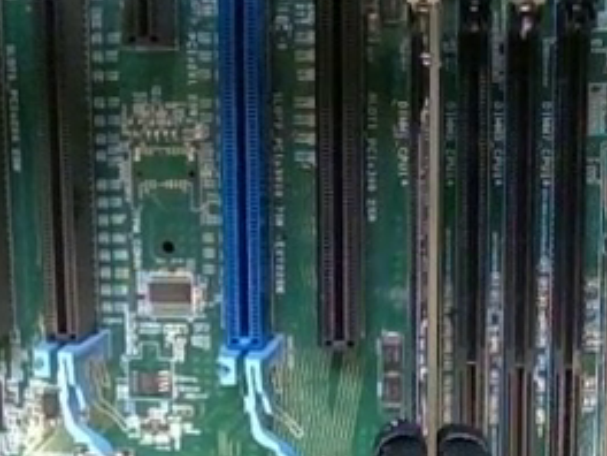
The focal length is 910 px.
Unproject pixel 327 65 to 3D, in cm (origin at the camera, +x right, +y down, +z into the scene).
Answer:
(0.5, -3.4, 19.1)

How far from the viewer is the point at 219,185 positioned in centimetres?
20.3

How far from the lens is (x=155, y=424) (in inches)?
8.42

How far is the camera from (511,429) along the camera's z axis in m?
0.199

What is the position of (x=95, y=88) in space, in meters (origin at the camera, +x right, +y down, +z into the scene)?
(-0.046, -0.031, 0.204)

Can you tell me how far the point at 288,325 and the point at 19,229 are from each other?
0.215 ft

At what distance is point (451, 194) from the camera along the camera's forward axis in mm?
194

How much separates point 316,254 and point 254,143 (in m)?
0.028

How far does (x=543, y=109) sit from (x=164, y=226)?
8.8 centimetres

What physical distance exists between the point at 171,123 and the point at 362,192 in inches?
1.78

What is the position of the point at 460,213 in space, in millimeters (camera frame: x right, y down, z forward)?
(34, -3, 193)

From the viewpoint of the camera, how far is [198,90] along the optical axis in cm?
20.1

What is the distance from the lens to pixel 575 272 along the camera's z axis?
192 mm

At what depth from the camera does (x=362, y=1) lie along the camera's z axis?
0.191 m

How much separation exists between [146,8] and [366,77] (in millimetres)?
50

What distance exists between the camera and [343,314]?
0.198 metres

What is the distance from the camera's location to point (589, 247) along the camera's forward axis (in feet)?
0.628
